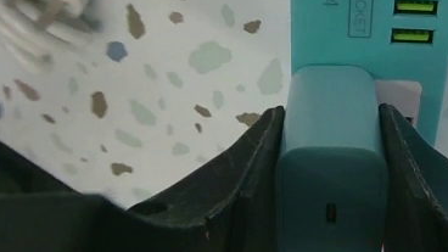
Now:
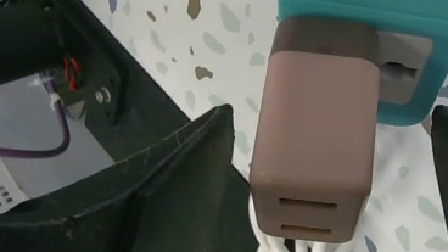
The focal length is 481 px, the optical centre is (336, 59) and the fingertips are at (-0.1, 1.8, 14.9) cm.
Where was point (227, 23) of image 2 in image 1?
[140, 118]
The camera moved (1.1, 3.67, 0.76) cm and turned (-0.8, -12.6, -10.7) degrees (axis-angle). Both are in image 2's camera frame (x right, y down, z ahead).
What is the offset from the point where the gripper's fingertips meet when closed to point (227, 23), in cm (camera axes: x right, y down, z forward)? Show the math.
Same point in image 1: (140, 118)
Lens distortion: small
With the camera's turn undone = (140, 118) rotated by (0.8, 12.6, 10.7) degrees = (248, 82)
Shift in y = 82 - 23 = 59 px
Pixels from centre = 82 - 59 = 23 px
Depth = (focal length * move down - pixels from centre * move ahead) / shift = (481 * 3.67 - 23 * 0.76) / 59 = (1765.27 - 17.48) / 59 = 1747.79 / 59 = 29.6 cm
Right of the camera = (x - centre x) * depth / focal length = (227 - 336) * 29.6 / 481 = -6.7 cm
Down from the camera = (y - centre y) * depth / focal length = (23 - 59) * 29.6 / 481 = -2.2 cm
Offset = (right, down, depth) - fingertips = (-6.7, -2.2, 29.6) - (-0.1, 1.8, 14.9) = (-6.6, -4.0, 14.7) cm
Is that point where the fingertips would close? no
